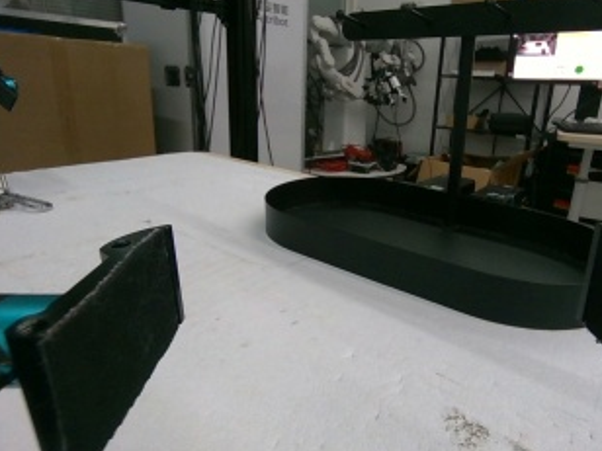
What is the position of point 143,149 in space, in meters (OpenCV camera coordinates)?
(-0.738, -0.361, 2.065)

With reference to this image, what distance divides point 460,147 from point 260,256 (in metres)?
0.197

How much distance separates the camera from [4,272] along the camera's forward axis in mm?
307

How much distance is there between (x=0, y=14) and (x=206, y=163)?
6.345 ft

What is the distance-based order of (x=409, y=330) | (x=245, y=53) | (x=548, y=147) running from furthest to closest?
(x=548, y=147)
(x=245, y=53)
(x=409, y=330)

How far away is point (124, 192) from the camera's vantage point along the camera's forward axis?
1.674 feet

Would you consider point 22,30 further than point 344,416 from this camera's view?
Yes

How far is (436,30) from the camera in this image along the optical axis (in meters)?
0.340

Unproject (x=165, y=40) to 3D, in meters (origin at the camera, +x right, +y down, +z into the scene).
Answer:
(-0.697, -0.961, 2.243)

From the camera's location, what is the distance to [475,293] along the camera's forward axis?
0.800 feet

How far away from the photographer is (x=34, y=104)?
1.768 m

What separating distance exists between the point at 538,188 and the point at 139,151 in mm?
2125

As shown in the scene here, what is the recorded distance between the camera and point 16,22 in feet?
6.677

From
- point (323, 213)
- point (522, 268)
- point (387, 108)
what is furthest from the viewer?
point (387, 108)

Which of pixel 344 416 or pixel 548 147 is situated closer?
pixel 344 416

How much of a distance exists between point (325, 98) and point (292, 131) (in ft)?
2.261

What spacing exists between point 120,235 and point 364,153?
2854mm

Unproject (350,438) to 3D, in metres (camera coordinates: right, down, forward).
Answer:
(0.020, 0.083, 0.165)

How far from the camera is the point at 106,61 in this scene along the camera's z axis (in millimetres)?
1867

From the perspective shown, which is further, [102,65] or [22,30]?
[22,30]

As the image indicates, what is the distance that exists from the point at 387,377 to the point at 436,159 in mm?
2624

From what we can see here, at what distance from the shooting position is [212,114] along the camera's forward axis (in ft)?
5.269

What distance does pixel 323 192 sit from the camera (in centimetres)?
45.7
